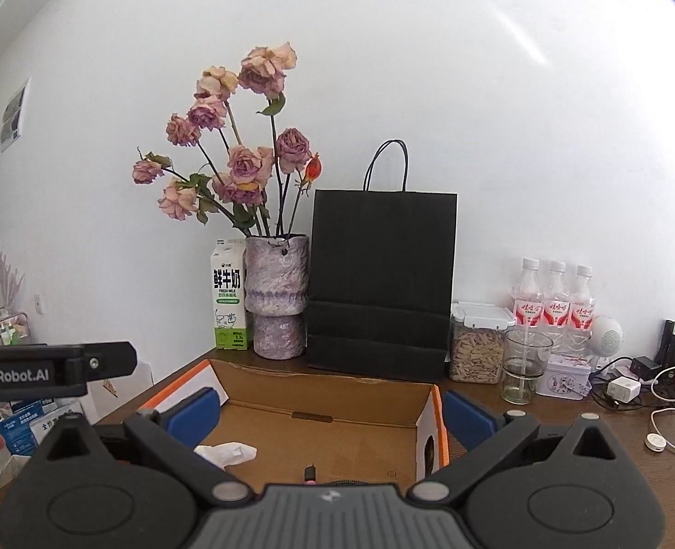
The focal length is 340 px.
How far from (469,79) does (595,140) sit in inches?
11.51

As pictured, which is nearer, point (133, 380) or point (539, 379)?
point (539, 379)

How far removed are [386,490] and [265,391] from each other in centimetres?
44.5

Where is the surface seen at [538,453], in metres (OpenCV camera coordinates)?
(0.055, 0.047, 0.071)

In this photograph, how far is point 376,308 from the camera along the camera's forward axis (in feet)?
1.933

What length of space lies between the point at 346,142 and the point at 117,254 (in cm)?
75.9

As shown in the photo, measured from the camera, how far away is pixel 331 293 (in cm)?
60.9

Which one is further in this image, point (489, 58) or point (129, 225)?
point (129, 225)

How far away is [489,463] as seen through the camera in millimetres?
60

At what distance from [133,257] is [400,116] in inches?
31.68

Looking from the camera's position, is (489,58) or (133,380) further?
(133,380)

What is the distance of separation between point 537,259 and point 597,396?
0.935 feet

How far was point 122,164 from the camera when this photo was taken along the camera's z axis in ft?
2.780

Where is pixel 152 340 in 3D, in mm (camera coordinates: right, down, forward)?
(-551, 187, 902)

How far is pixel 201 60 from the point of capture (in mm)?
730

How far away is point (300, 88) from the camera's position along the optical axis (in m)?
0.676

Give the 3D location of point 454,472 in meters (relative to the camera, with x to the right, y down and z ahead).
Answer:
(0.024, 0.039, 0.058)

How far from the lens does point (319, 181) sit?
2.284 feet

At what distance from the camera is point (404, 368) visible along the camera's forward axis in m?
0.584

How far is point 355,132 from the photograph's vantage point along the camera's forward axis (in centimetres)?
66.1

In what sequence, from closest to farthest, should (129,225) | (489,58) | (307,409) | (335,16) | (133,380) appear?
(307,409), (489,58), (335,16), (129,225), (133,380)

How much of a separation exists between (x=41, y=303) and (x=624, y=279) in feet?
6.616

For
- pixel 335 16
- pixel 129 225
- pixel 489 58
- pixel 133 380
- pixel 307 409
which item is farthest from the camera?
pixel 133 380
